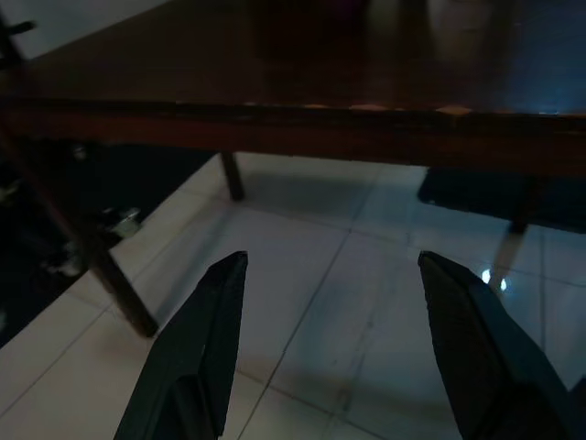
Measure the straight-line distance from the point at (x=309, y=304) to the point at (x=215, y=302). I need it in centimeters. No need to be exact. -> 92 cm
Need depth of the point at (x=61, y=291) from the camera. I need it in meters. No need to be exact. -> 1.11 m
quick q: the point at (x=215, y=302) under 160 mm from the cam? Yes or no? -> yes
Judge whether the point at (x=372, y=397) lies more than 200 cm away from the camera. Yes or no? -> no
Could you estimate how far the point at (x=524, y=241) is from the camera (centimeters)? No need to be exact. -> 105 cm
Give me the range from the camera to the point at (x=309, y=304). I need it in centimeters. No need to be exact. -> 98 cm
